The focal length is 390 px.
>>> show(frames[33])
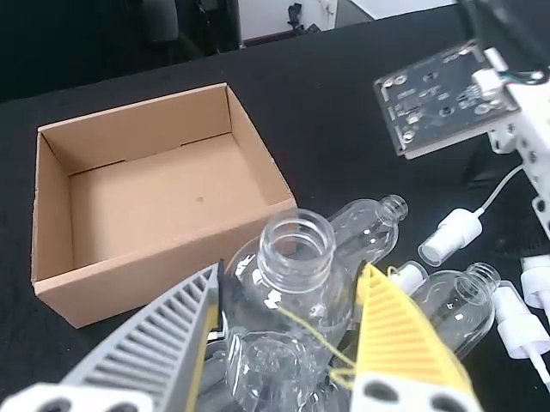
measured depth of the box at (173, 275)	243 millimetres
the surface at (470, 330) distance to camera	230 millimetres
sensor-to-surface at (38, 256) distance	234 millimetres
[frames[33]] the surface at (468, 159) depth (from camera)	330 millimetres
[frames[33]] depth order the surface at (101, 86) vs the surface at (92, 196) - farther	the surface at (101, 86)
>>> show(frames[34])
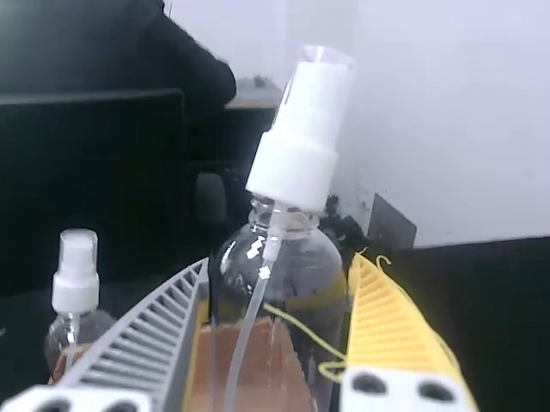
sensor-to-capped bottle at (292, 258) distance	119 millimetres
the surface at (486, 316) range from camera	389 millimetres
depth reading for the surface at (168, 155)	566 millimetres
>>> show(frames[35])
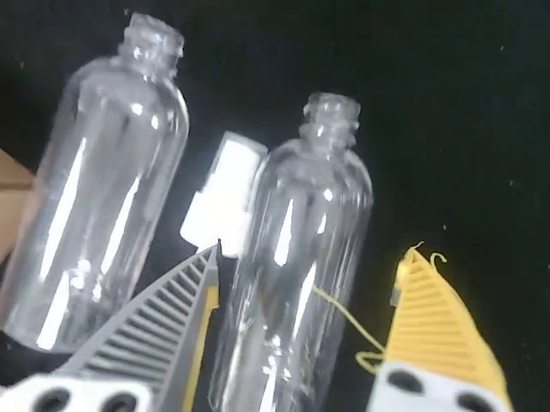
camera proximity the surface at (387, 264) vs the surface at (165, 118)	the surface at (165, 118)
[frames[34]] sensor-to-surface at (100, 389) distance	76 millimetres
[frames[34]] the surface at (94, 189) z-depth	552 millimetres
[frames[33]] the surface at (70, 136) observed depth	325 millimetres
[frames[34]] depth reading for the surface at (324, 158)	120 millimetres
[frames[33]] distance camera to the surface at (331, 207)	310 millimetres
